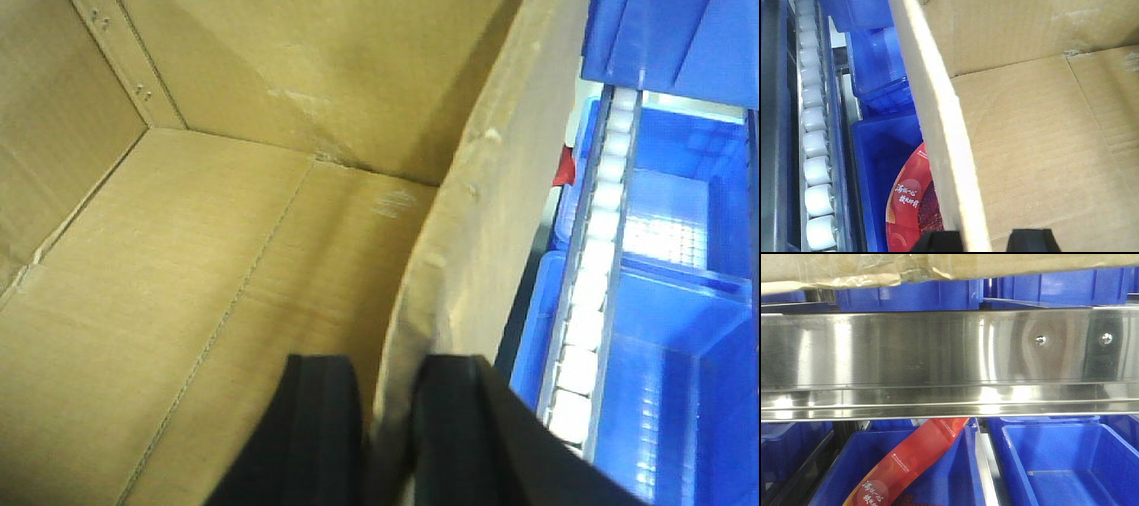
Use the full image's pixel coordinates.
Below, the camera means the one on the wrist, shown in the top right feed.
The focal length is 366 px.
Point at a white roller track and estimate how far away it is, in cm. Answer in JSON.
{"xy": [817, 203], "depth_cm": 40.1}
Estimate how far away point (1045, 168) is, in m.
0.31
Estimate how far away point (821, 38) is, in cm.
56.0
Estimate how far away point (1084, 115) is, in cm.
33.3
